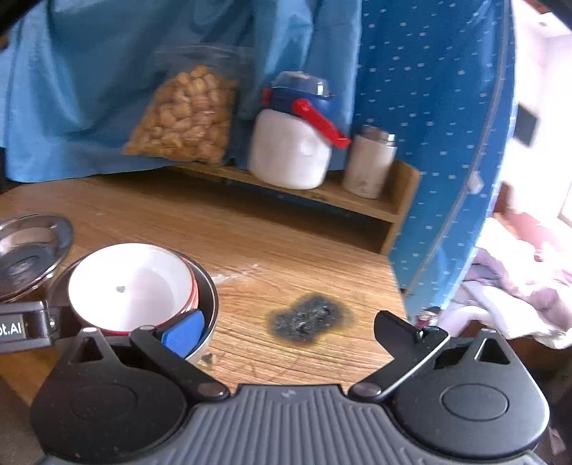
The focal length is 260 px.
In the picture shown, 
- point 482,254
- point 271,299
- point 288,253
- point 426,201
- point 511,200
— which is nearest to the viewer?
point 271,299

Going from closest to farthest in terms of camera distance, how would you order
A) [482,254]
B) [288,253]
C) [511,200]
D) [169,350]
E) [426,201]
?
[169,350]
[288,253]
[426,201]
[482,254]
[511,200]

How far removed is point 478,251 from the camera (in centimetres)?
101.7

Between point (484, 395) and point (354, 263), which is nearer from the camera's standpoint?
point (484, 395)

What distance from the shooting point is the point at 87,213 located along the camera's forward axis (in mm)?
307

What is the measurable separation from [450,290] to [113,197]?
0.662m

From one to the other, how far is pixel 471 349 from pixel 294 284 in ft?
0.761

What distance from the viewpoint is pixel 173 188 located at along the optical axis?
439 millimetres

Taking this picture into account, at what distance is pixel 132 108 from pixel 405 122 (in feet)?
1.710

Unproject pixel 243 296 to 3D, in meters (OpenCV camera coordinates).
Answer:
(-0.045, 0.048, 0.255)

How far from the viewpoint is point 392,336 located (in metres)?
0.101

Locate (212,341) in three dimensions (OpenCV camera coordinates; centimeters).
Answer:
(-6.2, 7.6, 20.0)

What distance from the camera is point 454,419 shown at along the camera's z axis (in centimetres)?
4.0

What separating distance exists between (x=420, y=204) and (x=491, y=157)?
0.170 metres

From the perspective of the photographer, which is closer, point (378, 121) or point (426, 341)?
point (426, 341)

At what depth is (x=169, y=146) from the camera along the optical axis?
1.094ft

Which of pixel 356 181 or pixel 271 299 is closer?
pixel 271 299

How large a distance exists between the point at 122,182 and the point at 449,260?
2.102 feet

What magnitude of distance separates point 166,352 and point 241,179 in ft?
1.110

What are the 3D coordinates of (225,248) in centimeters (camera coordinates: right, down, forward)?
(-8.0, 0.0, 32.2)

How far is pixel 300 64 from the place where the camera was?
329 millimetres

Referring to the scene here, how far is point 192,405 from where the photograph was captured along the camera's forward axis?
5.2cm

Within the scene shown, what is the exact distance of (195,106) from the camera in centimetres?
32.3
